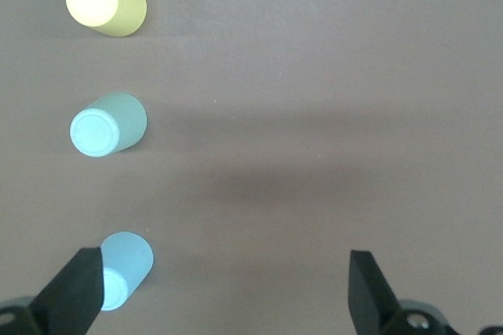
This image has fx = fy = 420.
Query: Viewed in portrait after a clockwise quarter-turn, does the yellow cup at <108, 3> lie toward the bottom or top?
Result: top
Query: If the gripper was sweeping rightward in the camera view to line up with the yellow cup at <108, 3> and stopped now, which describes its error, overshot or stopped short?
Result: overshot
